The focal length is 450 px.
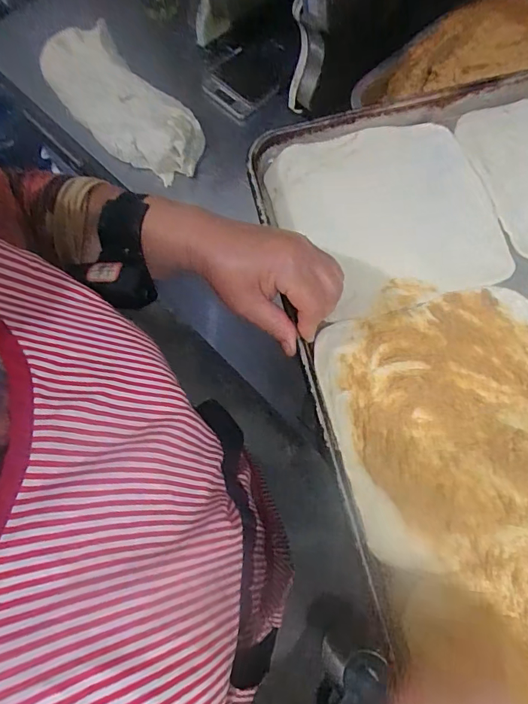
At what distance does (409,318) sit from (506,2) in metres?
0.511

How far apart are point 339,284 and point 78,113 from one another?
1.990 ft

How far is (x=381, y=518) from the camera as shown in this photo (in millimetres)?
329

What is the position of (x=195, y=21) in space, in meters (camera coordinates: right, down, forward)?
(-0.110, -0.531, 0.723)

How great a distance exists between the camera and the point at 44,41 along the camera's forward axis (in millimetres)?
738

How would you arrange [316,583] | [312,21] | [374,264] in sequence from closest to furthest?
[374,264] < [312,21] < [316,583]

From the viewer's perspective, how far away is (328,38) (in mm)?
581

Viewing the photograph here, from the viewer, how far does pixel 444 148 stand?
0.440m

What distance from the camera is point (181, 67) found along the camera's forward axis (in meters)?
0.789

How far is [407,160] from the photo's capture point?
438mm

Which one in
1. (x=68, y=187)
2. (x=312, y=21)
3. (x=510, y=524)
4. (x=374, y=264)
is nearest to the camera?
(x=510, y=524)

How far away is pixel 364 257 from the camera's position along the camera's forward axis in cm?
41.3

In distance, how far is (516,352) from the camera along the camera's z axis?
0.364m

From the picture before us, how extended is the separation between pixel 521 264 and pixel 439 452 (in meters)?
0.184

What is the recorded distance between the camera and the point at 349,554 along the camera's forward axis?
4.013ft

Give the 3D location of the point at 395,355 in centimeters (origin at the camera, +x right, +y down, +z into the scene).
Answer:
(10.8, 0.3, 37.0)

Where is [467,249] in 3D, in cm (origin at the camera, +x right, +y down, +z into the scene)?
(18.4, -9.3, 40.6)

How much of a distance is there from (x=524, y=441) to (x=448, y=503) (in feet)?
0.257

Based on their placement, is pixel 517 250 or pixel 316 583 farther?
pixel 316 583

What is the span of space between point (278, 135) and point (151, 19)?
0.556 meters

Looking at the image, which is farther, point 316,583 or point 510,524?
point 316,583

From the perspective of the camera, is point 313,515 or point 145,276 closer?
point 145,276

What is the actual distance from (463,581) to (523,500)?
0.247 ft
